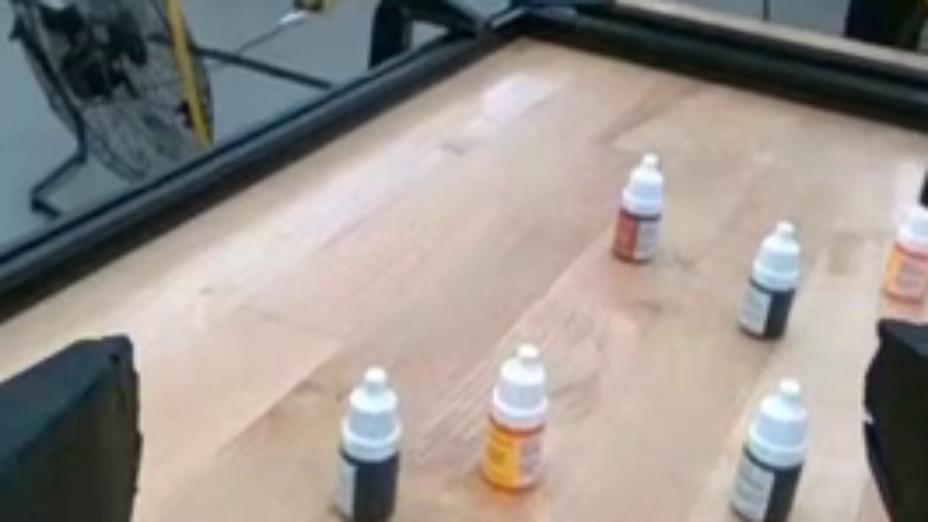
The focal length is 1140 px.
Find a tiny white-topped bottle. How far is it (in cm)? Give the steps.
Position in the image: (775, 275)
Endpoints: (758, 333), (790, 222)
Size in pixels = sqrt((790 - 758)**2 + (333 - 222)**2) = 116 px
Real size ~ 4.7 cm
Depth = focal length * real size / size in pixels = 1140 * 4.7 / 116 = 46.2 cm
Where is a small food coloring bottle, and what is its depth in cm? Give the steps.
Position in the image: (516, 397)
Endpoints: (507, 489), (531, 344)
Size in pixels = sqrt((531 - 507)**2 + (489 - 344)**2) = 147 px
Real size ~ 4.8 cm
Depth = focal length * real size / size in pixels = 1140 * 4.8 / 147 = 37.2 cm
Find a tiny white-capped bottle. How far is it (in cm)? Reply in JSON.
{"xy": [775, 450], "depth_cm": 35.4}
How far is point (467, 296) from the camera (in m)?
0.484
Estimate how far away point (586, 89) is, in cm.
73.0
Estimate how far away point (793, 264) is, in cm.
45.9
